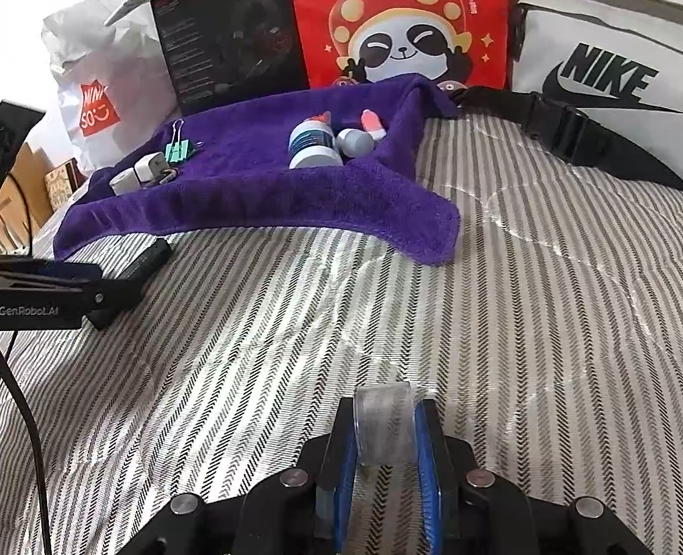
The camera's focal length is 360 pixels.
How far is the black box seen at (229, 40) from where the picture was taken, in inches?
That's 14.7 inches.
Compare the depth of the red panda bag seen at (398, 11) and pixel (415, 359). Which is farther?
The red panda bag seen at (398, 11) is deeper.
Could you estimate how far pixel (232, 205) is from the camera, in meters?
It's roughly 0.227 meters from the lens.
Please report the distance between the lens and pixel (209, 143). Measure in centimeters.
Estimated at 39.7 centimeters.
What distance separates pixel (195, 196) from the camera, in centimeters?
22.9 centimeters, roughly.
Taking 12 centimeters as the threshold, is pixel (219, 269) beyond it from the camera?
Yes.
